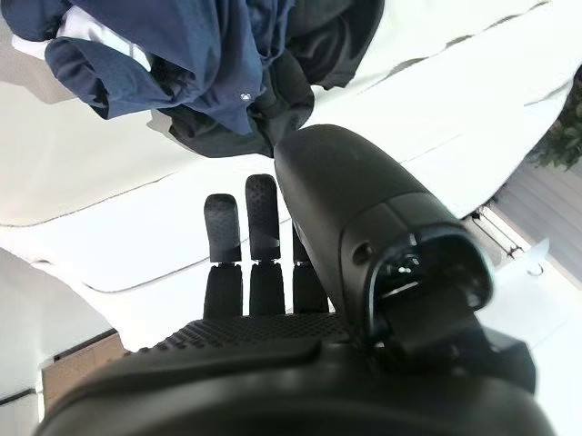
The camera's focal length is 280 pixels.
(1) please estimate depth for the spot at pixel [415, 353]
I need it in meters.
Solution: 0.048
